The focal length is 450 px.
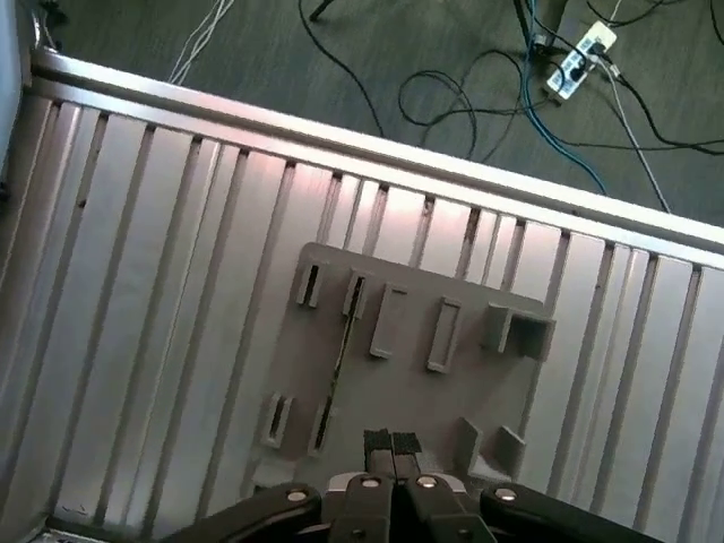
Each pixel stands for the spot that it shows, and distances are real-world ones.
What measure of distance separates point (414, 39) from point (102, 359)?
118.3 centimetres

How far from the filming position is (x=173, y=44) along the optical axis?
121.2 centimetres

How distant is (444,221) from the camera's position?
1.230ft

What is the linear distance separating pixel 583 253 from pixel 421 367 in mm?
168

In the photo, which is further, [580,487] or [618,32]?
[618,32]

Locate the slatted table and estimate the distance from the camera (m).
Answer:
[148,282], 0.364 m

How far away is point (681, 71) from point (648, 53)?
10.7 centimetres

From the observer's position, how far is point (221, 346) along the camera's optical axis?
1.199 ft

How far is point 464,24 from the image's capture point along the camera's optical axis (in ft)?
4.037

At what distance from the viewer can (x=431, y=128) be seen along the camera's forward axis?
1221 millimetres

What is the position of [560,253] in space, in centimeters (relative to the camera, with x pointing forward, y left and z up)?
(38.1, -17.1, 2.1)

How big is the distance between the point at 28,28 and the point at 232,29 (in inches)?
39.01

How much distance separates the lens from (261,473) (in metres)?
0.332

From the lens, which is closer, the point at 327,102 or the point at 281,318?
the point at 281,318

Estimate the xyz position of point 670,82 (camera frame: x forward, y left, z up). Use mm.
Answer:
(1254, -878, 556)

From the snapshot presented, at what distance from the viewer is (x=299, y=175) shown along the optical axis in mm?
372

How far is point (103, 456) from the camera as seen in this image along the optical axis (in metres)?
0.360
